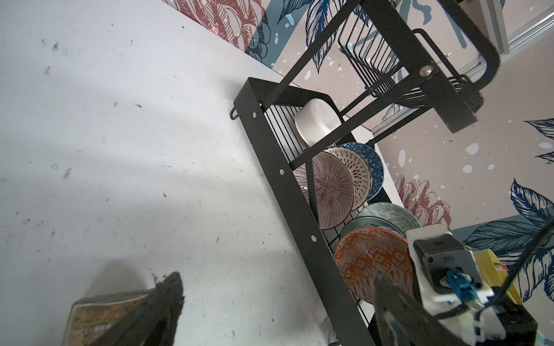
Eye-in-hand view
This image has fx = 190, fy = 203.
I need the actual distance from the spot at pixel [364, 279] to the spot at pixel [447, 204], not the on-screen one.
55.7 centimetres
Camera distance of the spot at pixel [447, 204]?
64.5 centimetres
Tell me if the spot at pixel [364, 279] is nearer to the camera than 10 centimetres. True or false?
False
